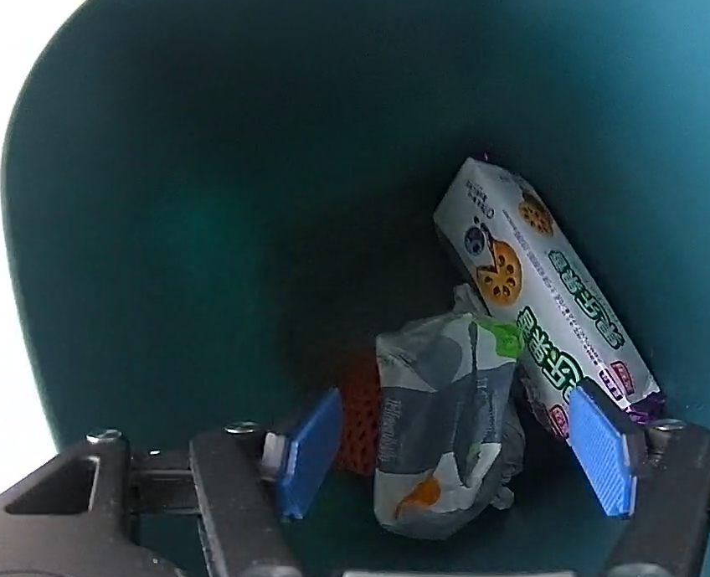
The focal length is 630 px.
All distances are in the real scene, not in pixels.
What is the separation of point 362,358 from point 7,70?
1.346 feet

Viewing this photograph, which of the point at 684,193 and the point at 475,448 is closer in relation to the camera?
the point at 684,193

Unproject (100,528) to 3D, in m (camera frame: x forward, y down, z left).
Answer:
(0.072, 0.031, 0.034)

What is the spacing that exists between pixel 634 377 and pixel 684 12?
0.178 meters

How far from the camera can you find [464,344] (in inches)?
12.22

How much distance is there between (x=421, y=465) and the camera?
0.305 m

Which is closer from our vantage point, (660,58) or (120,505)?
(120,505)

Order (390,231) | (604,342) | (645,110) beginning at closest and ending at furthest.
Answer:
(645,110), (604,342), (390,231)

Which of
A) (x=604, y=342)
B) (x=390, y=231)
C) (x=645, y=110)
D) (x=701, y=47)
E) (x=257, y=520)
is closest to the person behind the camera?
(x=257, y=520)

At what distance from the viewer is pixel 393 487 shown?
30.6 cm

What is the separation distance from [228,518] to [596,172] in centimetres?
26.1

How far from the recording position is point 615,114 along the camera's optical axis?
0.246 metres

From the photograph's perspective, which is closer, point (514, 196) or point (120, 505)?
point (120, 505)

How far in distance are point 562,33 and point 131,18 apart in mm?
171

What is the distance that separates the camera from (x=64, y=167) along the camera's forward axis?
0.527ft

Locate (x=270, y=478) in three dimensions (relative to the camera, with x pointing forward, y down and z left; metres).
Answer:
(0.104, 0.032, 0.015)

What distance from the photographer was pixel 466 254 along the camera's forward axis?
1.116ft

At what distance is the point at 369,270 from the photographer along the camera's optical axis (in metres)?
0.368

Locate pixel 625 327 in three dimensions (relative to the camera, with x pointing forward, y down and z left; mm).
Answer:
(312, 22, -143)

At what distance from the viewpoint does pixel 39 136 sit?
14.7 centimetres

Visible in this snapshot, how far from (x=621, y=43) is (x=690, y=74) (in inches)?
1.34

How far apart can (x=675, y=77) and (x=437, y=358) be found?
176mm

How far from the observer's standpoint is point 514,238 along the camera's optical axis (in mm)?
311
